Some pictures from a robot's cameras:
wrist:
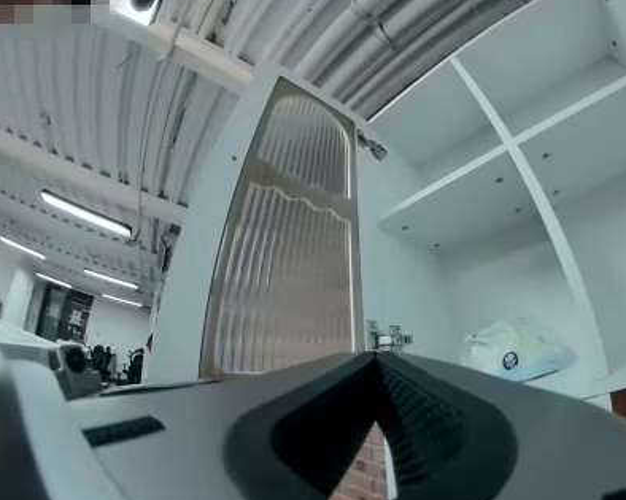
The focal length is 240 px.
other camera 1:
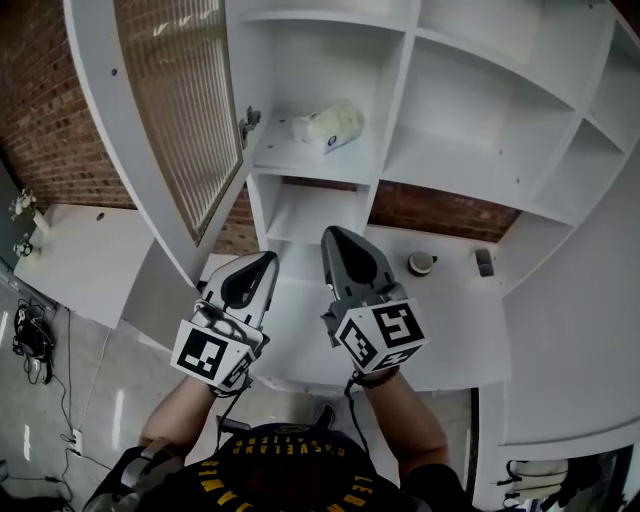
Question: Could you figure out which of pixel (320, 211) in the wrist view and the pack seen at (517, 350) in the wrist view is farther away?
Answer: Pixel (320, 211) in the wrist view.

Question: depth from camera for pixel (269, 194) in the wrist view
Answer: 35.0 cm.

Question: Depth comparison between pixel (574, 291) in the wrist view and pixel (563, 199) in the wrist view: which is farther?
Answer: Pixel (563, 199) in the wrist view.

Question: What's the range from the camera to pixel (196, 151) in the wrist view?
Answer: 209.3 cm.

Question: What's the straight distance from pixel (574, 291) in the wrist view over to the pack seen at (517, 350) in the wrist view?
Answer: 12.3 cm.

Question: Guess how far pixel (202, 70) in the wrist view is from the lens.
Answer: 124.0 cm.

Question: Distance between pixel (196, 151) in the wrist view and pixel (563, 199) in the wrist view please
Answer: 250.6 cm.

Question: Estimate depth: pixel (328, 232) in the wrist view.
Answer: 38.2 cm.

